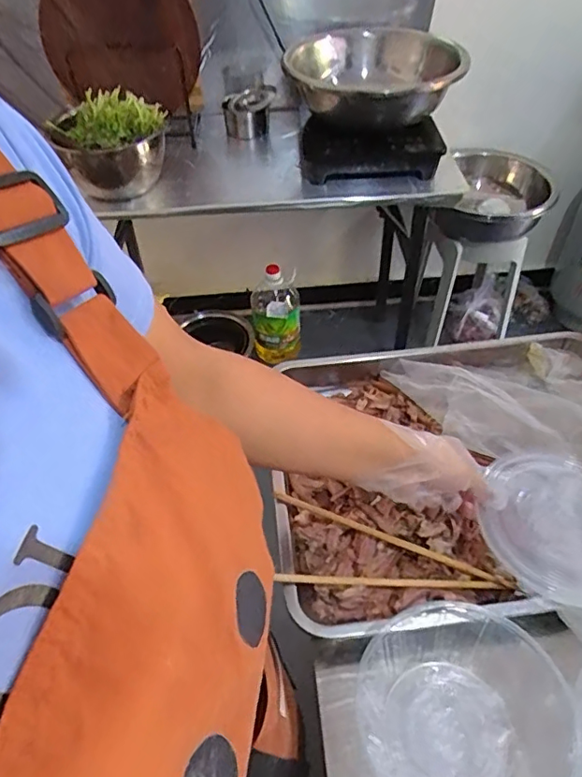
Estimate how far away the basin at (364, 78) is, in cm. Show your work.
Edge pixels: (281, 65), (470, 65)
True span: about 46.1 cm
Apparent span = 470 - 281 = 189 px
Focal length: about 550 px
Distance from the camera = focal length * true span / apparent span = 550 * 46.1 / 189 = 134.2 cm
